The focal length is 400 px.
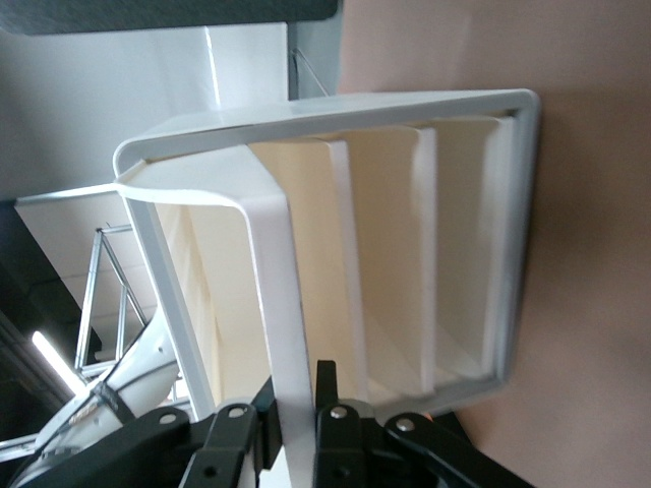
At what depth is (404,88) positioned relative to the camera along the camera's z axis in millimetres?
489

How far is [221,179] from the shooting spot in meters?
0.140

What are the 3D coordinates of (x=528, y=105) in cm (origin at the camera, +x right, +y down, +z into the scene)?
(14.5, -10.4, 28.4)

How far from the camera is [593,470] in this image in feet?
1.003

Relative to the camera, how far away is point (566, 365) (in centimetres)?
31.4

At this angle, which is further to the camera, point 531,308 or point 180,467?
point 531,308

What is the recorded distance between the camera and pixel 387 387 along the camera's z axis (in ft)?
1.230

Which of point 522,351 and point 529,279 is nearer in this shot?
point 529,279

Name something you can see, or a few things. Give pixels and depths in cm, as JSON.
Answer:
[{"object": "white lip", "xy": [275, 265], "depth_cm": 11.7}]

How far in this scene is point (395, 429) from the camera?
0.356ft

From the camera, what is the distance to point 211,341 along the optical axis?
0.342 m

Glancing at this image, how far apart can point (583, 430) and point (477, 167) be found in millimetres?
225

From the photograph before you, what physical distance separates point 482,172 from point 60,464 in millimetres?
318

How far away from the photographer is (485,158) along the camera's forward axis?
0.316 metres

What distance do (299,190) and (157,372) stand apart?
33.7 centimetres

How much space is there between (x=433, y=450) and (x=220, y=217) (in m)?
0.321

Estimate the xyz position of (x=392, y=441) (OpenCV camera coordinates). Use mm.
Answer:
(17, 53, 107)

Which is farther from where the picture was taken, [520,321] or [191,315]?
[520,321]
